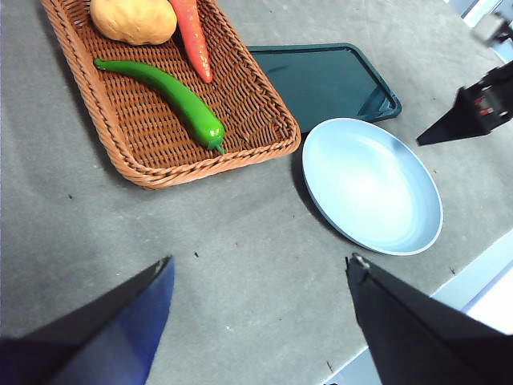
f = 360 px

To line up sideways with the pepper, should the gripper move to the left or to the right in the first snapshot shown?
left
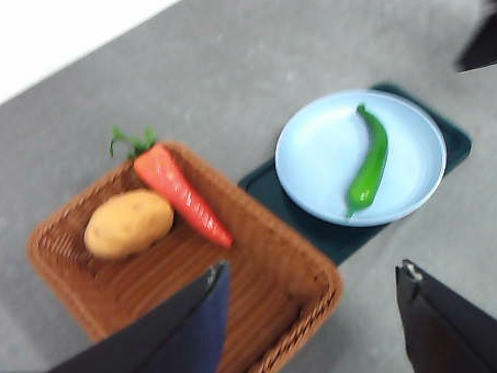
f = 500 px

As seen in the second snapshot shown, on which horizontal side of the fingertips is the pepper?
right
